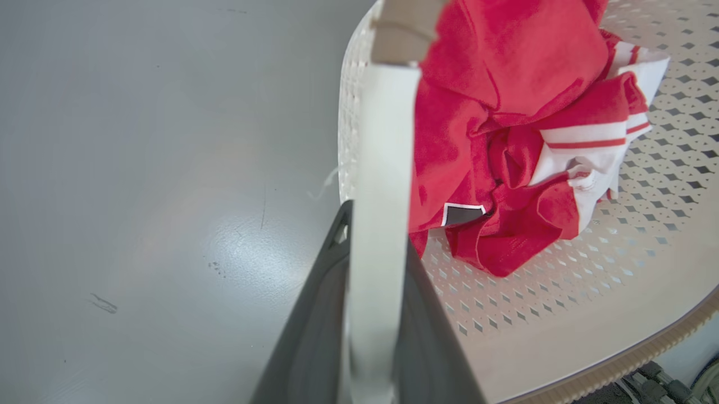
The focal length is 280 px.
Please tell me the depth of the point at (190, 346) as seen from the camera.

about 24.7 cm

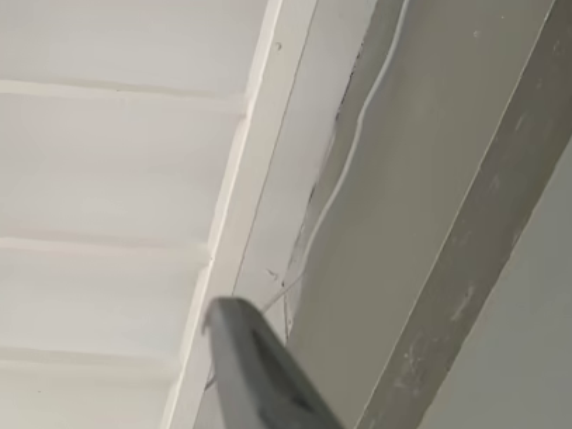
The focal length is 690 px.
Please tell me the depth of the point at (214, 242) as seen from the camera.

about 85.8 cm

